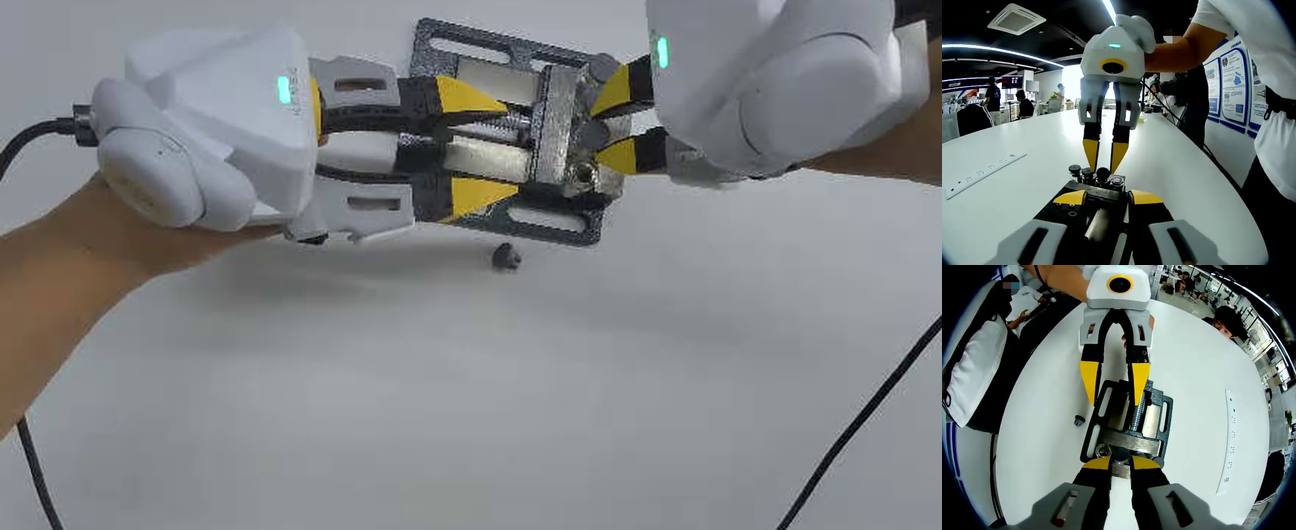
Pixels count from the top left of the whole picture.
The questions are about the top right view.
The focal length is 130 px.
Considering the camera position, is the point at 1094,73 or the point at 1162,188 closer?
the point at 1094,73

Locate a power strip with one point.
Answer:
[986, 173]

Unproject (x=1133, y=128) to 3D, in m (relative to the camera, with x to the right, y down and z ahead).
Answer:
(0.020, -0.005, 0.181)

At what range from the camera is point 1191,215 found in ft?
0.522

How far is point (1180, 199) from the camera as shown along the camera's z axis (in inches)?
7.91

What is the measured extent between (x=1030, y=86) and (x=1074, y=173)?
13.302 ft

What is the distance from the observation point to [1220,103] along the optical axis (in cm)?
182.7

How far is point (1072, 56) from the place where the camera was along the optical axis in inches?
175.21

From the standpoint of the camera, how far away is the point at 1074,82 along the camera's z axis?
5.444 meters

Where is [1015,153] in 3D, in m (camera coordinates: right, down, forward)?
(-0.316, 0.067, 0.313)

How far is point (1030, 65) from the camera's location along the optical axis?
4.521 m

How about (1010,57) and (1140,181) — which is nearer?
(1140,181)

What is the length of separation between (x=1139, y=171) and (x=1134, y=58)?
0.252 m

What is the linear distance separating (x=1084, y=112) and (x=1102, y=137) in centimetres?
38.4

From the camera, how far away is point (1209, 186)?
22.7 cm

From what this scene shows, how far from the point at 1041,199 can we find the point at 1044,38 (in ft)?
15.260

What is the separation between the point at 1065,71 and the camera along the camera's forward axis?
5.364m
